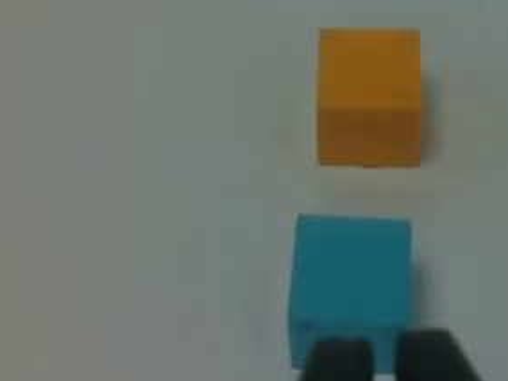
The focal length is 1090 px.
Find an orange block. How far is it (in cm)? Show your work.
Position in the image: (367, 67)
Edges: (369, 29), (369, 165)
Apparent span = 165 - 29 = 136 px
Physical span: about 5.5 cm
Depth = focal length * physical span / apparent span = 1090 * 5.5 / 136 = 44.1 cm
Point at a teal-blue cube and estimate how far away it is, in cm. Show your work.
Position in the image: (353, 283)
Edges: (291, 290), (412, 297)
Apparent span = sqrt((412 - 291)^2 + (297 - 290)^2) = 121 px
Physical span: about 4.1 cm
Depth = focal length * physical span / apparent span = 1090 * 4.1 / 121 = 36.9 cm
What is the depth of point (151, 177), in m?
0.439
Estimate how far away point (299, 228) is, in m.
0.382
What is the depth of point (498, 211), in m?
0.429
